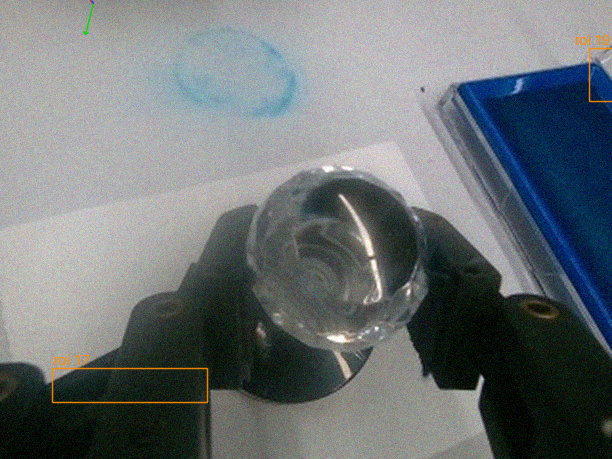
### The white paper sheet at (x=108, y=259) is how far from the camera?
About 12.5 cm.

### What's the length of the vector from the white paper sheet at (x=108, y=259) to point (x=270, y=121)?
About 7.8 cm.

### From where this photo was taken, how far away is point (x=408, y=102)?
About 18.3 cm.

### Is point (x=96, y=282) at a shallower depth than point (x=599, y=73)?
Yes.

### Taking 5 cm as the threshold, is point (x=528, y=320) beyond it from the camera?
Yes.

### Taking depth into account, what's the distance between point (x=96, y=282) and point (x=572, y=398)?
About 11.8 cm.

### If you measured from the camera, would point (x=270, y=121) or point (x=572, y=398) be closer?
Point (x=572, y=398).

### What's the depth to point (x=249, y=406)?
About 11.6 cm.

